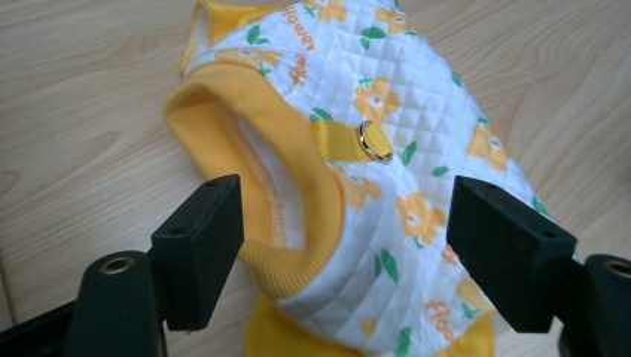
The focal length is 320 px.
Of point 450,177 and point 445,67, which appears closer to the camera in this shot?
point 450,177

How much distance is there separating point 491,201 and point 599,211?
16.1 cm

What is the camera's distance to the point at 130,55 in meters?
0.203

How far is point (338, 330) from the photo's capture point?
0.112 meters

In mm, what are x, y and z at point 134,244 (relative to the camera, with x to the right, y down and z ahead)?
(-87, 31, 154)

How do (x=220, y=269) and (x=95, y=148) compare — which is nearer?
(x=220, y=269)

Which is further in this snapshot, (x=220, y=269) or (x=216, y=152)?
(x=216, y=152)

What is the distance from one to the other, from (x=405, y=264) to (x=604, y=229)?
0.133 m

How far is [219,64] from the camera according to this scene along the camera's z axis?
148 millimetres

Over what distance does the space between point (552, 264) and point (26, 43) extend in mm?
285

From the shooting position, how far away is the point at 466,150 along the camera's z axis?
0.530 ft

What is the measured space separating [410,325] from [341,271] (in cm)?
4.0

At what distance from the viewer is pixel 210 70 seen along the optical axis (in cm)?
14.5

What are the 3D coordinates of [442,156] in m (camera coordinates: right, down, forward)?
(0.064, -0.011, 0.162)

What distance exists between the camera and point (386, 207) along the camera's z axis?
138 mm

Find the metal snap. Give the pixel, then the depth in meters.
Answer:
(375, 140), 0.175 meters

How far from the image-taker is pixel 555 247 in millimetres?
63

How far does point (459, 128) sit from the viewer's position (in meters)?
0.166
